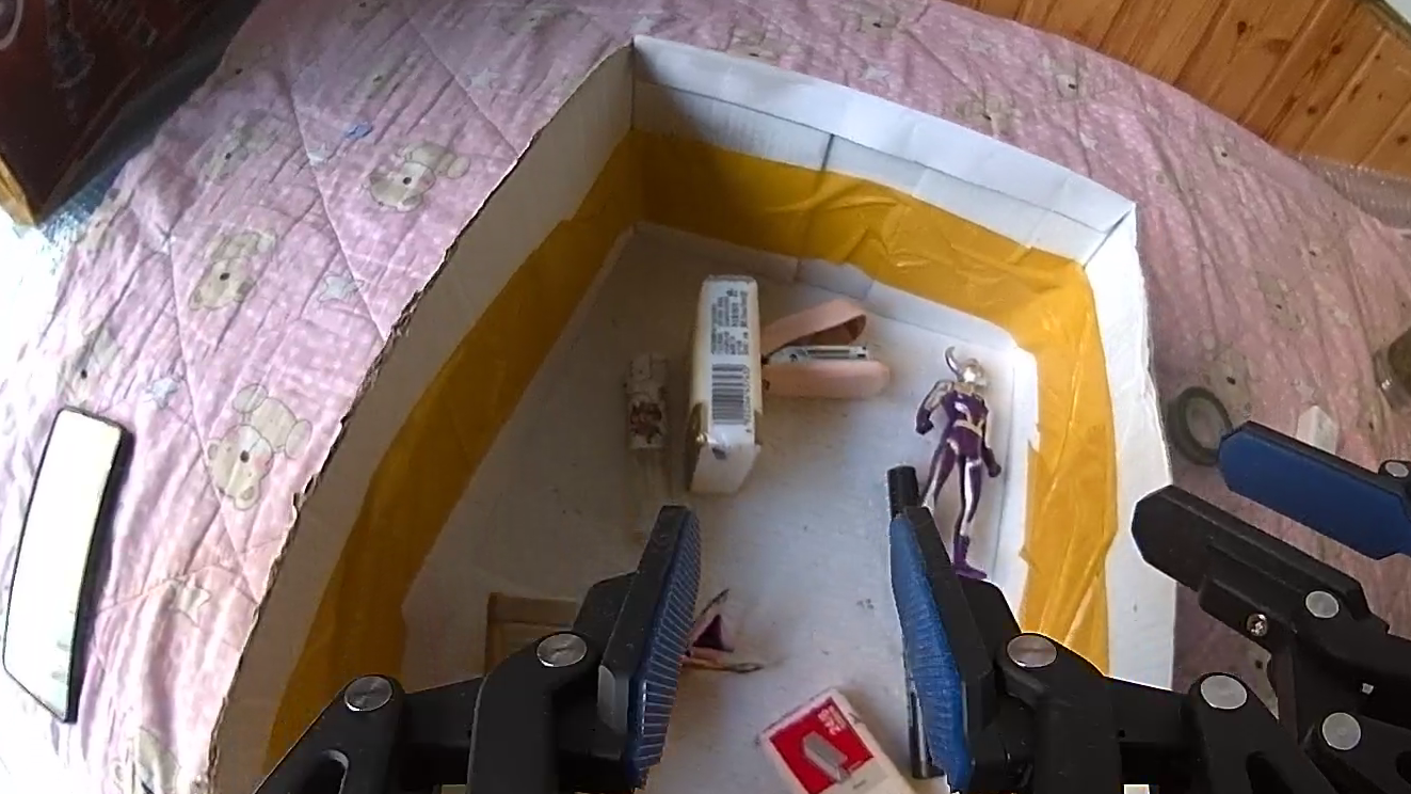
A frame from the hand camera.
Query: What's the z-distance of the red staple box at <852, 780> from the camera in centimeters? Roughly is fine.
Result: ~20 centimetres
Query: Distance of the open cardboard box at <874, 108> relative to the binder clip at <714, 636> in centimeters? Roughly is fine.
Result: ~21 centimetres
Query: More than 6 centimetres wide: is that true of the white carton? (Y/N)
Result: N
Query: Which is nearer to the camera, would you say: the pink stapler or the white carton?
Result: the white carton
Query: what depth is the binder clip at
Answer in centimeters. Roughly is fine.
Result: ~24 centimetres
